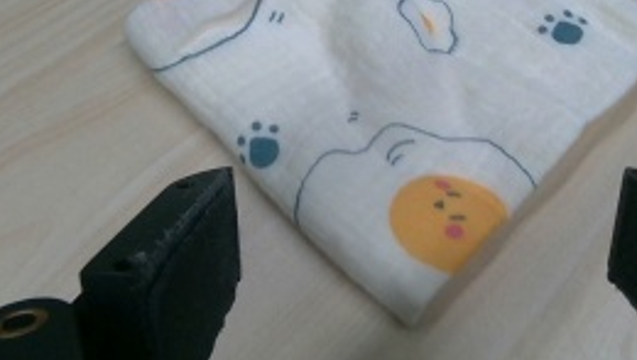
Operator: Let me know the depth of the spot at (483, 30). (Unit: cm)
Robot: Approximately 18.7 cm.
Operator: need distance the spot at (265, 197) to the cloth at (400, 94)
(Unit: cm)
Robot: About 5.5 cm, straight-line.
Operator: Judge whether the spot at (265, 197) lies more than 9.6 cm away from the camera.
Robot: Yes
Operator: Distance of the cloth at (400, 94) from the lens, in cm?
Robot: Approximately 17.2 cm.
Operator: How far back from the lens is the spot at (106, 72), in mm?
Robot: Roughly 201 mm from the viewpoint.
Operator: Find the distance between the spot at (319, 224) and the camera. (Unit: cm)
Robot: That's 15.9 cm.
